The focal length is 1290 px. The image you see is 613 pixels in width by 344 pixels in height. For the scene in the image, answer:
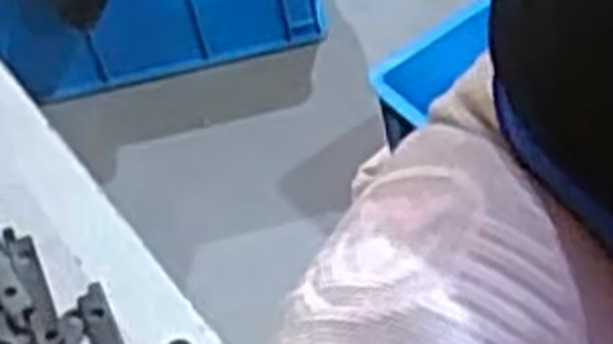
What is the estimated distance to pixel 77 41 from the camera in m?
1.620

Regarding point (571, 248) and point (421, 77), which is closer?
point (571, 248)

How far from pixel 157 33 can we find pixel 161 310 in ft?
4.108

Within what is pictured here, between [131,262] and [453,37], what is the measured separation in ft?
3.140

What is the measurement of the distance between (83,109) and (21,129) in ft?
4.005

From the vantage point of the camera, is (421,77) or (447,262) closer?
(447,262)

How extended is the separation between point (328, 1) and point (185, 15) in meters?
0.204

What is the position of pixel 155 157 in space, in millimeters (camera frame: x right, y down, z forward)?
(-182, -17, 1598)

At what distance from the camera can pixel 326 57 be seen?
1643mm

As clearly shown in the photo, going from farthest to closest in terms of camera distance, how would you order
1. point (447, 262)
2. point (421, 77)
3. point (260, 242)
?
point (260, 242), point (421, 77), point (447, 262)

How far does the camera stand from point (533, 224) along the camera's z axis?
32.9cm

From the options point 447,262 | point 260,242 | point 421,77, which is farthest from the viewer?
point 260,242

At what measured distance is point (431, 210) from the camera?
1.096 ft

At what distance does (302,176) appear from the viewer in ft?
4.989

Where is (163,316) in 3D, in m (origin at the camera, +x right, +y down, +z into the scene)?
(-0.043, 0.044, 0.400)

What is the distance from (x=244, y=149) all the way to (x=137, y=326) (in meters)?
1.182

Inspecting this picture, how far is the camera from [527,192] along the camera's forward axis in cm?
33.6

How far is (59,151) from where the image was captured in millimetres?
455

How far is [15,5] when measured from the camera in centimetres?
156.1

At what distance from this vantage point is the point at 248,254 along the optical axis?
4.834 ft

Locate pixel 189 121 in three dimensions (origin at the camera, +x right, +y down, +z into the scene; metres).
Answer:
(-0.144, -0.062, 1.631)

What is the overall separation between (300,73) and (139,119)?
209 millimetres
